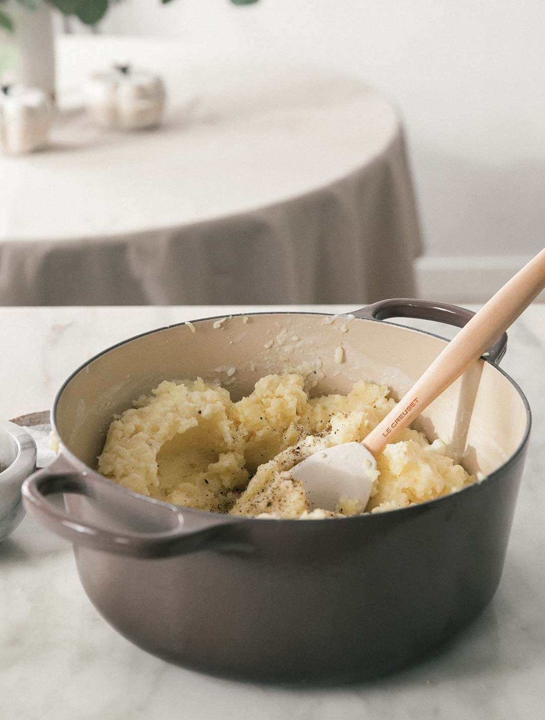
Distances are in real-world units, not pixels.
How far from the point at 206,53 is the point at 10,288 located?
4.59 ft

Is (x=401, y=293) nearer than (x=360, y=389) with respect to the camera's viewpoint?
No

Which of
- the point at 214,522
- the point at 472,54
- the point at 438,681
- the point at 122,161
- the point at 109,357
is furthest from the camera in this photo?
the point at 472,54

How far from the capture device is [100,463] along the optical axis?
61cm

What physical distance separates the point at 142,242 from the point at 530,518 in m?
0.80

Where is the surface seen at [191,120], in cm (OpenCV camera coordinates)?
(-17, -51, 187)

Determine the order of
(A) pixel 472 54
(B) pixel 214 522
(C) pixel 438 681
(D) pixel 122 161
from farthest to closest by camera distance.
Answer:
(A) pixel 472 54
(D) pixel 122 161
(C) pixel 438 681
(B) pixel 214 522

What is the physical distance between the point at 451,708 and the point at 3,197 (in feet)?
3.85

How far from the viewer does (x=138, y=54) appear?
2.40 m

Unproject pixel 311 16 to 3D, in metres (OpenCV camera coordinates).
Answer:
(0.13, -1.17, 3.02)

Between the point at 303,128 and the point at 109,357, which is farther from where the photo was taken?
the point at 303,128

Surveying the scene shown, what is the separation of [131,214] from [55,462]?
93 centimetres

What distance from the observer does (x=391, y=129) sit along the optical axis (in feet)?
5.78

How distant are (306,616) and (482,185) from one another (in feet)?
9.55

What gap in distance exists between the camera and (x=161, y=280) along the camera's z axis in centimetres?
132

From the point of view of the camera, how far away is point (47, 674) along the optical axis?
0.52 metres

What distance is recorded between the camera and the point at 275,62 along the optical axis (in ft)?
7.77

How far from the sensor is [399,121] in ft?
5.96

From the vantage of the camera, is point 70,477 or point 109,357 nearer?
point 70,477

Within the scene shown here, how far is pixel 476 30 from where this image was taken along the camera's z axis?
2.96m

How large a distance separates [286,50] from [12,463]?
107 inches

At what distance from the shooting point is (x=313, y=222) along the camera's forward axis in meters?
1.46

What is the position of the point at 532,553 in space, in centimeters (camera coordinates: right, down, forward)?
(18, 14, 63)
